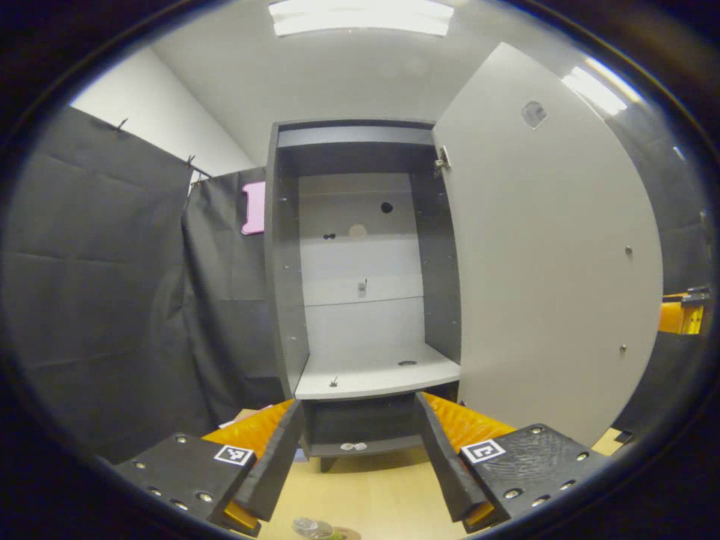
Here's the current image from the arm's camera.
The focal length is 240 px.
How far is the open cabinet near column 360, row 285 from me, looking through this camera?
1) 0.465 m
2) 0.892 m
1
How far is point column 388, row 235 from me, looking through this camera?
1) 0.274 m
2) 0.474 m
3) 0.818 m
4) 1.413 m
2
How far is point column 468, row 178 from me, looking through this camera?
1) 0.250 m
2) 0.122 m
1
How far is point column 388, row 141 from me, looking through this camera?
1) 0.125 m
2) 0.194 m
3) 0.080 m
4) 0.301 m
4
How far is point column 198, row 235 from me, looking through this camera?
1) 0.155 m
2) 0.330 m
3) 0.704 m
4) 0.072 m
3
How far is point column 395, row 182 from me, looking through this camera?
1) 0.219 m
2) 0.475 m
2
By how much does the camera's distance to point column 491, row 160 exceed its distance to point column 543, row 277?
1) 0.024 m
2) 0.071 m
3) 0.123 m
4) 0.041 m
4
Between the open cabinet near column 360, row 285 and point column 395, row 182, how far is it?
1) 0.441 m
2) 0.256 m
2
